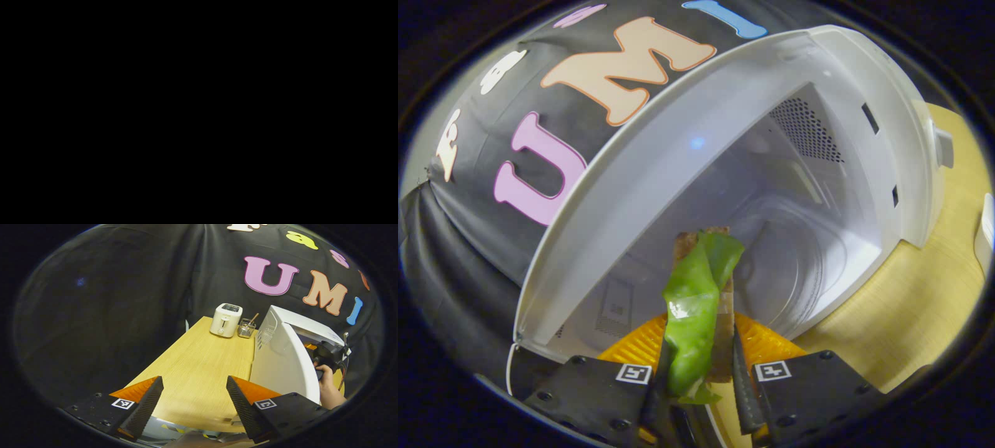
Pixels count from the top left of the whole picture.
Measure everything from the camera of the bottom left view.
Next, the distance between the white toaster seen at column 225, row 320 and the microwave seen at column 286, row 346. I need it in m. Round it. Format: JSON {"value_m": 0.36}
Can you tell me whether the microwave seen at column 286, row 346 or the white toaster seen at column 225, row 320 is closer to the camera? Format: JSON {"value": "microwave"}
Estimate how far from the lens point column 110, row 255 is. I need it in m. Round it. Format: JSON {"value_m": 0.25}
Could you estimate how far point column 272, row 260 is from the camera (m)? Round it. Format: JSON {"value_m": 0.51}
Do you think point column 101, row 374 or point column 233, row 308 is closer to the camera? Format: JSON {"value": "point column 101, row 374"}
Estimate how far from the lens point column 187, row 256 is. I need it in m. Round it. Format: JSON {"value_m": 0.61}
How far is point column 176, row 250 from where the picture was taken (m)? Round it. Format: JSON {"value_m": 0.51}
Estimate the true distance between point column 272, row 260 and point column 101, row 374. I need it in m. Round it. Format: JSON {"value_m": 1.11}
